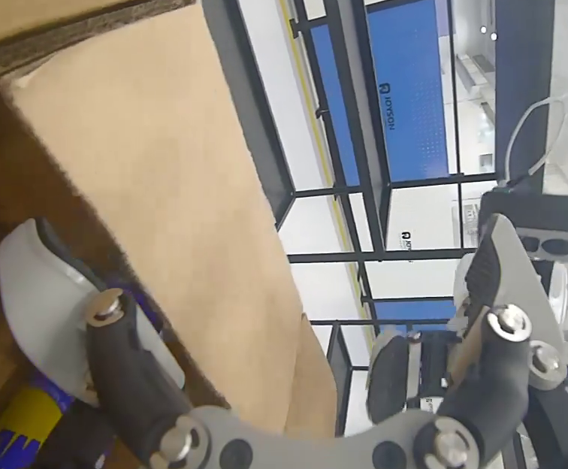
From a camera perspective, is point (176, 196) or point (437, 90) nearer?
point (176, 196)

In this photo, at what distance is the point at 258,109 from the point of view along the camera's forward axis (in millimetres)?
1089

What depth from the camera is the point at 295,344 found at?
265 mm

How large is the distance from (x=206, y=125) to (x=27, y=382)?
0.188m

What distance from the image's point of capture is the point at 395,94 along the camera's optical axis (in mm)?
2681

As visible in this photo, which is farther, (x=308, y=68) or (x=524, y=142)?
(x=308, y=68)

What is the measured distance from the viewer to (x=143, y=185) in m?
0.113

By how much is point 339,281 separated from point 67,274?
11.031 ft

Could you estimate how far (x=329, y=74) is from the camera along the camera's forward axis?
2.809 metres

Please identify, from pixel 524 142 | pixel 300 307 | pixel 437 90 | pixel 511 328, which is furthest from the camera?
pixel 437 90

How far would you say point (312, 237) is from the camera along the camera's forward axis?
293.8 cm

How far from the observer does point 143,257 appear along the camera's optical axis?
111mm

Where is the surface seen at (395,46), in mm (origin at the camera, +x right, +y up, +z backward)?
(811, 1374, -2456)

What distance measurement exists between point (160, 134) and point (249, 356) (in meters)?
0.118

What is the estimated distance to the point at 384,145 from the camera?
104.9cm

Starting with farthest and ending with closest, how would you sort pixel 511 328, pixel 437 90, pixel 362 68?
pixel 437 90, pixel 362 68, pixel 511 328

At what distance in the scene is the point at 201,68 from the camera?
151 mm

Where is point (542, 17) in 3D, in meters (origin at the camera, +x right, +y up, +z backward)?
(0.420, 0.351, -0.509)

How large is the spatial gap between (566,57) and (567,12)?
1.877 ft

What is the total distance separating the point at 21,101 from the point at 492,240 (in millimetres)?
131

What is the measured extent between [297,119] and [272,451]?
2947mm

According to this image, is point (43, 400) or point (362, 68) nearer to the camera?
point (43, 400)

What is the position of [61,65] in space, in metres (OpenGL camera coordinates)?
(-0.058, 0.044, -0.093)
